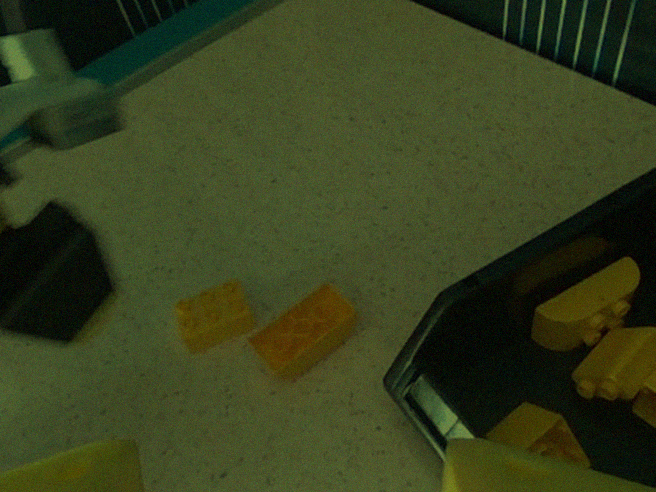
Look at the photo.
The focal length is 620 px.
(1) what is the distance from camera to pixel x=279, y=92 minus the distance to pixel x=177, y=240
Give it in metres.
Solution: 0.096 m.
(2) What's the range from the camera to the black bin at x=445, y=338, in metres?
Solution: 0.323 m.
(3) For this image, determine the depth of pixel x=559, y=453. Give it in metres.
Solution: 0.313 m.
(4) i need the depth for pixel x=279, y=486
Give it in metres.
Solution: 0.340 m.
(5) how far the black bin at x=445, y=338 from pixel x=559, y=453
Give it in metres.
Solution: 0.077 m.
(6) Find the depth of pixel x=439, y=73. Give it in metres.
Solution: 0.544 m.
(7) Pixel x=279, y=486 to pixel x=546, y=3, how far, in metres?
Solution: 0.425 m.
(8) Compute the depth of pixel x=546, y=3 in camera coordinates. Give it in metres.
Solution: 0.513 m.
